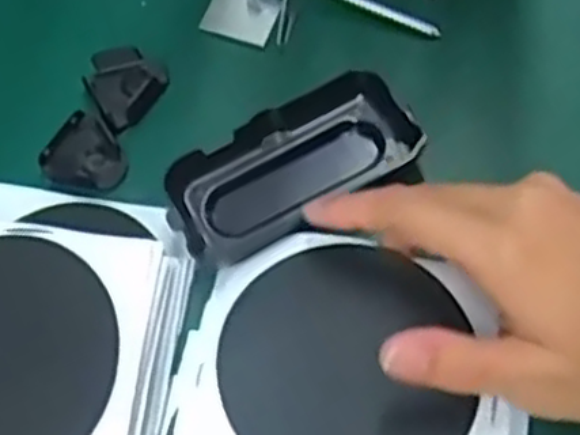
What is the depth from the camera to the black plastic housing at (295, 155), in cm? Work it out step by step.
Edge pixels: (179, 218), (409, 113)
Real size across the view ≈ 11.1 cm
Size in the image = √((409 - 179)² + (218 - 113)²) = 253 px
Focal length ≈ 890 px
Distance = focal length × real size / size in the image = 890 × 11.1 / 253 = 39.0 cm
